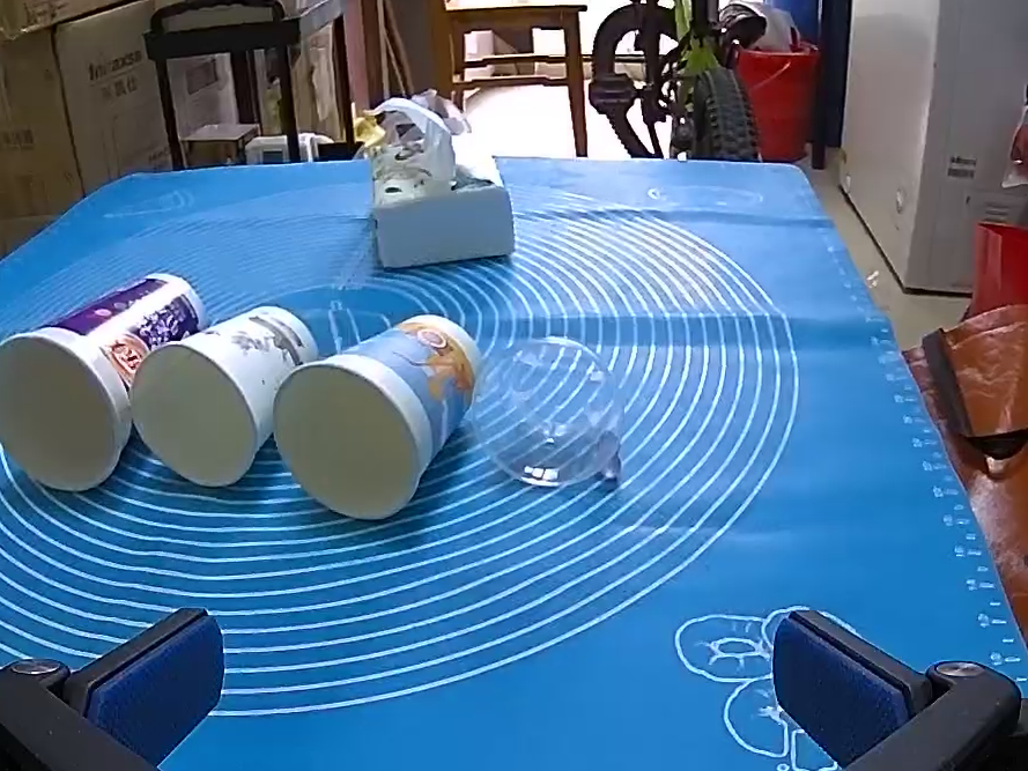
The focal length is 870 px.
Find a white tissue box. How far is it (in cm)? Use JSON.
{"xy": [465, 224], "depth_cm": 57.3}
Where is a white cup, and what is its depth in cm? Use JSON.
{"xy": [201, 402], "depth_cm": 36.9}
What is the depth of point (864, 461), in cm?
38.7
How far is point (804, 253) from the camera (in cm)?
58.6
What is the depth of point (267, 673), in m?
0.298
